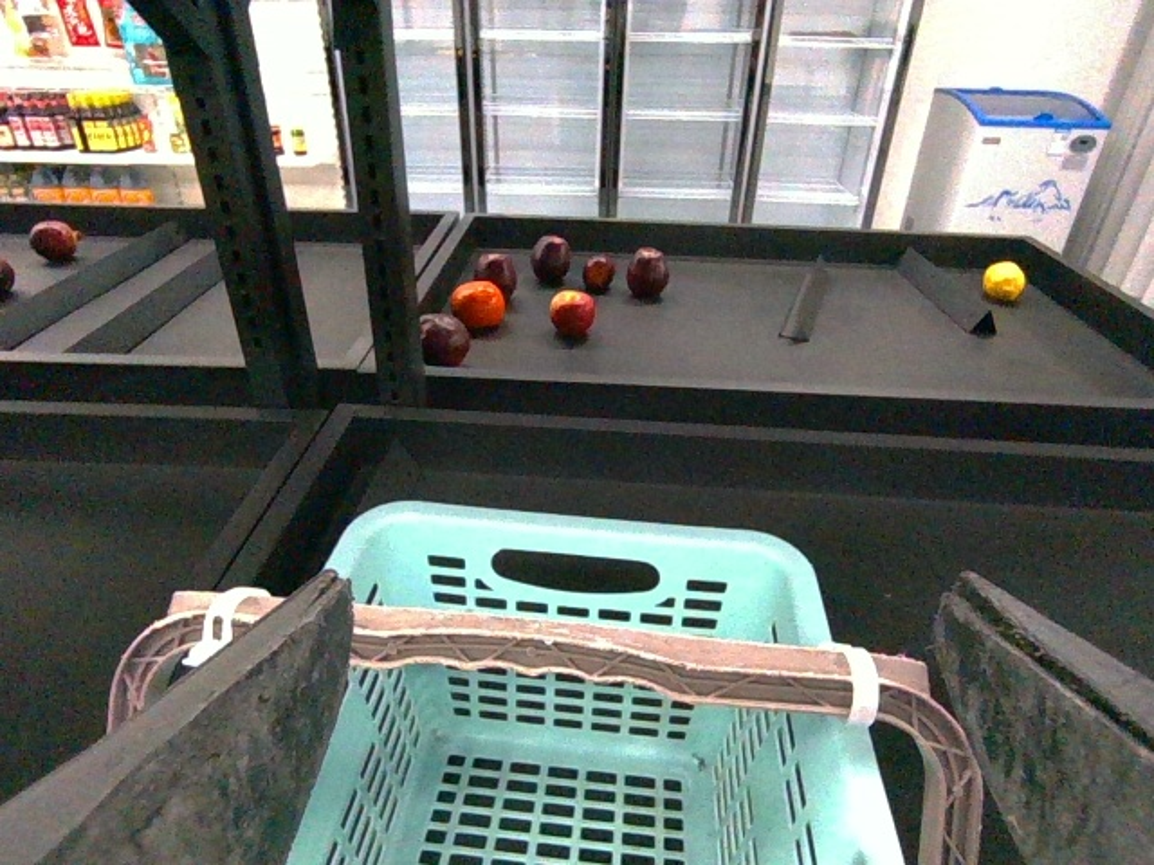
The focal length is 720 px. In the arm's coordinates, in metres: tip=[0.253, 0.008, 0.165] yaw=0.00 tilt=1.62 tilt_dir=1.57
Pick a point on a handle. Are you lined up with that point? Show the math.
Handle: pixel (707, 671)
Going straight down, the gripper lands: below the picture
Error right in the picture ≈ 0.038 m
Error up in the picture ≈ 0.094 m
Picture right, in the arm's axes = (cos(yaw), sin(yaw)) = (cos(0.00), sin(0.00)) = (1.000, 0.000)
Picture up, in the arm's axes = (-sin(yaw), cos(yaw)) = (0.000, 1.000)
Move = error right · picture right + error up · picture up = 0.038 · (1.000, 0.000) + 0.094 · (0.000, 1.000) = (0.038, 0.094) m
New position = tip + move = (0.253, 0.008) + (0.038, 0.094) = (0.291, 0.102) m
Length of the move = √(0.038² + 0.094²) = 0.101 m
Lined up (within 0.02 m)? 0.101 ≥ 0.02, so no
